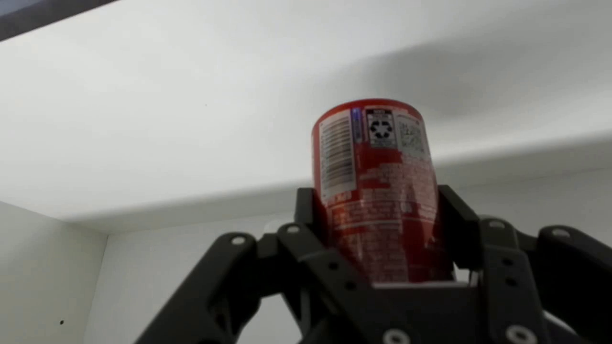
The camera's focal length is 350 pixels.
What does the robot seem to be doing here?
Picking up or placing an item
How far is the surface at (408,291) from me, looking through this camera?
9.3 cm
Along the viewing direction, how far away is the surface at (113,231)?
51.1 cm
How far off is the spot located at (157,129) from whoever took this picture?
27.9 cm
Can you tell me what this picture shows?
A black gripper holds a red cylindrical container with a barcode on its label, in front of plain white surfaces.
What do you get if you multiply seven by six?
Seven times six is forty-two.
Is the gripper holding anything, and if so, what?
A red can-like container
